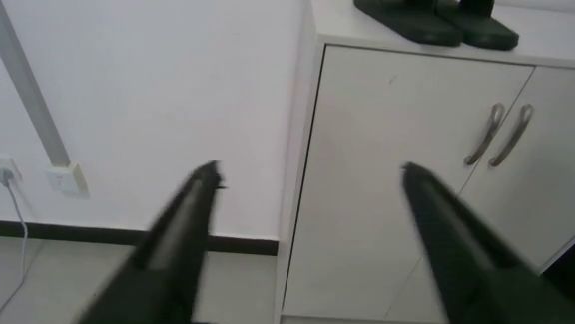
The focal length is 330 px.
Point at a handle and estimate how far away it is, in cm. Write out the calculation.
Location: (472, 158)
Edge pixels: (470, 164), (502, 105)
Apparent size = sqrt((502 - 470)**2 + (164 - 105)**2) = 67 px
True size ~ 6.1 cm
Depth = focal length * true size / apparent size = 330 * 6.1 / 67 = 30.0 cm
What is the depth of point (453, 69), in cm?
26.5
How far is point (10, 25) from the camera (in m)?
0.426
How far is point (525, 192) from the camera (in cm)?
35.8
